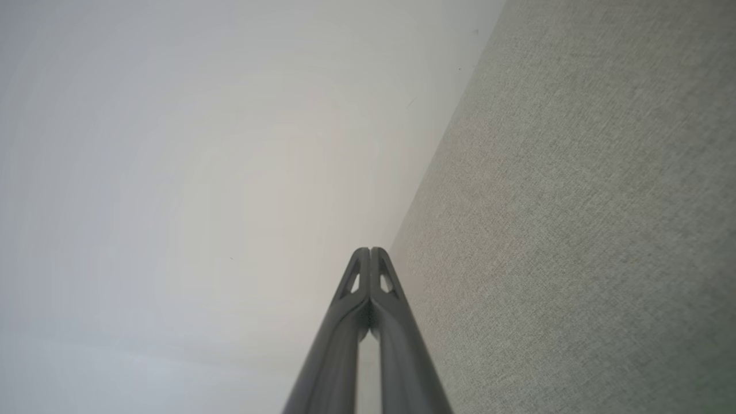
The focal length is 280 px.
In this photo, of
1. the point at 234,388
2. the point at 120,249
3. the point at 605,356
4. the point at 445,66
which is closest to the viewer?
the point at 605,356

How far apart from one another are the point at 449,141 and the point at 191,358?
1.09 meters

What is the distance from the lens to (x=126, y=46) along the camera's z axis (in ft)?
1.63

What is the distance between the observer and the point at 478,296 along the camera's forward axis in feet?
0.73

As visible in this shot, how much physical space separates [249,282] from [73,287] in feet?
1.61

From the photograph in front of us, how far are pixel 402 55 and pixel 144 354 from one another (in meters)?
1.16

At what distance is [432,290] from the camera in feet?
0.96

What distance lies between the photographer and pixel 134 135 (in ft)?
1.90

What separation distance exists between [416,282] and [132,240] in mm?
749

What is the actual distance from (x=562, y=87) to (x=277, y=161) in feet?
1.79

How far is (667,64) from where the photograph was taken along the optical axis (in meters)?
0.13

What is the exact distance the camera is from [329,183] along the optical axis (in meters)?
0.66

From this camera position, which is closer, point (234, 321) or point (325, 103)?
point (325, 103)

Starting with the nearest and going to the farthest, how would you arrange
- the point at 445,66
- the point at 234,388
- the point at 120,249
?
the point at 445,66
the point at 120,249
the point at 234,388

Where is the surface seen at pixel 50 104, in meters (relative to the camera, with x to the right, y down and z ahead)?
(-0.628, -0.201, 0.534)

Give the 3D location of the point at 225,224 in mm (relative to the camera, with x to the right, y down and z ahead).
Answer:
(-347, 47, 700)

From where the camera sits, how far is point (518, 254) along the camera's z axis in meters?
0.20

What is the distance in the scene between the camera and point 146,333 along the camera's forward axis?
2.876 ft

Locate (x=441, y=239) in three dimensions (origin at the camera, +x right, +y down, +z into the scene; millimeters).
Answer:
(78, 36, 299)

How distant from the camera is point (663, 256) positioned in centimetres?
11.7

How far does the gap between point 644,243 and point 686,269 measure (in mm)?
19

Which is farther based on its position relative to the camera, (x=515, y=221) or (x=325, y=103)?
(x=325, y=103)

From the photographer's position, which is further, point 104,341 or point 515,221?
point 104,341
